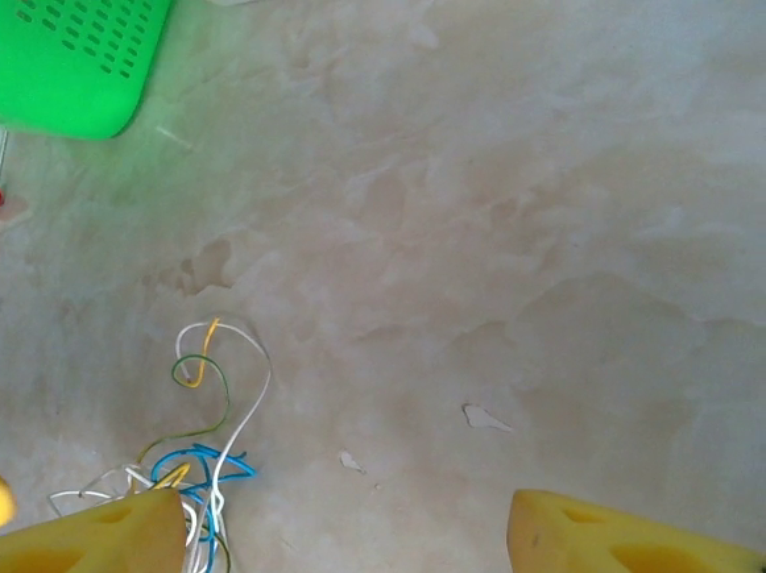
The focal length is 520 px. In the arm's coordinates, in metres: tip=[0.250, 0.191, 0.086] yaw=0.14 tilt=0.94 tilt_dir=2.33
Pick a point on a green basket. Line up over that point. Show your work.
Green basket: pixel (46, 65)
Where the gripper would land: (507, 495)
Gap right in the picture ≈ -0.207 m
Gap up in the picture ≈ 0.216 m
Picture right, in the arm's axes = (cos(yaw), sin(yaw)) = (cos(0.14), sin(0.14)) = (0.990, 0.140)
Picture up, in the arm's axes = (-sin(yaw), cos(yaw)) = (-0.140, 0.990)
Move = gap right · picture right + gap up · picture up = -0.207 · (0.990, 0.140) + 0.216 · (-0.140, 0.990) = (-0.235, 0.185) m
Target = tip + move = (0.250, 0.191) + (-0.235, 0.185) = (0.015, 0.376) m
Length of the move = √((-0.235)² + 0.185²) = 0.299 m
Lined up already (within 0.02 m)? 0.299 ≥ 0.02, so no
